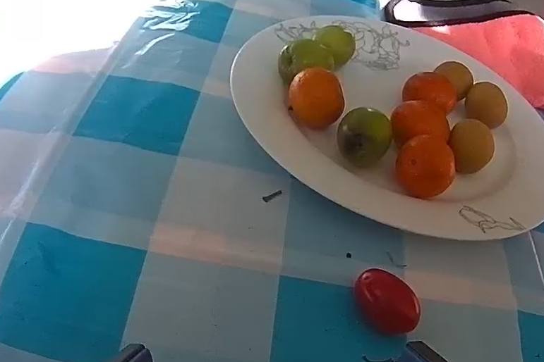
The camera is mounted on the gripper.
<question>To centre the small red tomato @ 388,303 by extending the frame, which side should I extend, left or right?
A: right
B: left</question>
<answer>A</answer>
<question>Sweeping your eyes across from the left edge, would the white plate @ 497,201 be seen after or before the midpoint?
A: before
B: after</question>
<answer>B</answer>
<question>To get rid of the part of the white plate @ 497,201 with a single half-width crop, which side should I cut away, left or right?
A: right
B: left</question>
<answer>A</answer>
